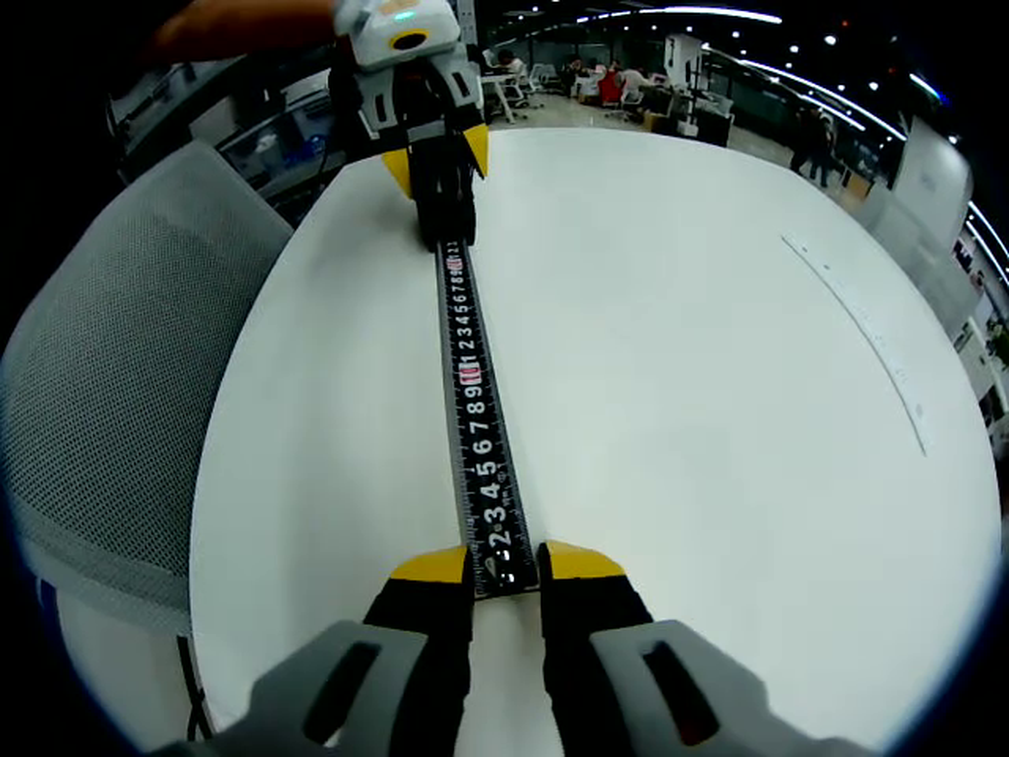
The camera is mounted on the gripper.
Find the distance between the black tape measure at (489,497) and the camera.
About 12.8 cm.
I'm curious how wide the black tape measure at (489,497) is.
About 2.3 cm.
